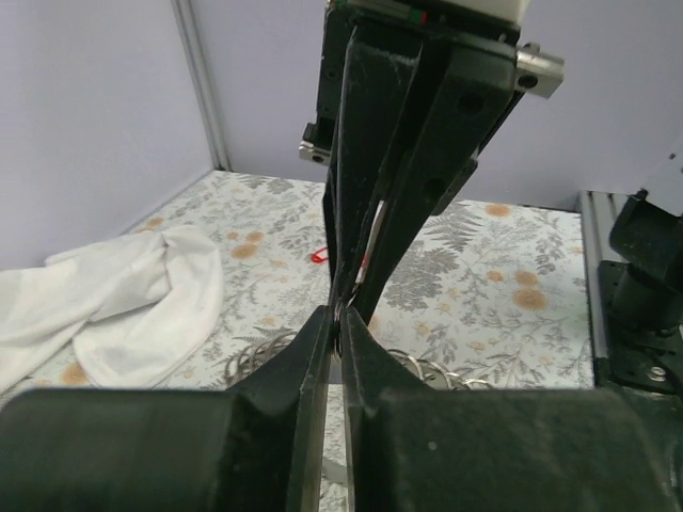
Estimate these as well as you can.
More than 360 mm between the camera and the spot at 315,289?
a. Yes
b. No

a

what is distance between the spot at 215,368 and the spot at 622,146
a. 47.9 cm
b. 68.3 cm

b

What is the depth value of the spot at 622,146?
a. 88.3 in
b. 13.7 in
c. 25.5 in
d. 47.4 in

c

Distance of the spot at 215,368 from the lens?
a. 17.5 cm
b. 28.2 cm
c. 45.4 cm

c

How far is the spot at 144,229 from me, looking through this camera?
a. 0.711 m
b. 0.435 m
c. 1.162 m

a

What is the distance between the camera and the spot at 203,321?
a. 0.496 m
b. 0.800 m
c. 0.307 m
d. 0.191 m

a

